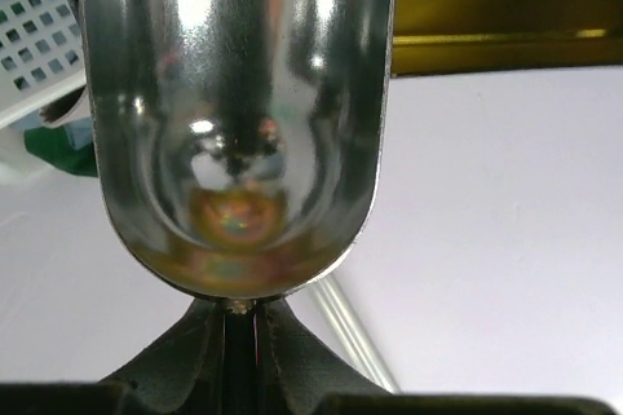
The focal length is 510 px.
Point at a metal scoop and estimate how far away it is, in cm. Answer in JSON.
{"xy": [237, 16], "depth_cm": 10.0}
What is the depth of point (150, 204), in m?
0.108
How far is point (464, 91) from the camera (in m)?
0.502
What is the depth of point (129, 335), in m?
0.528
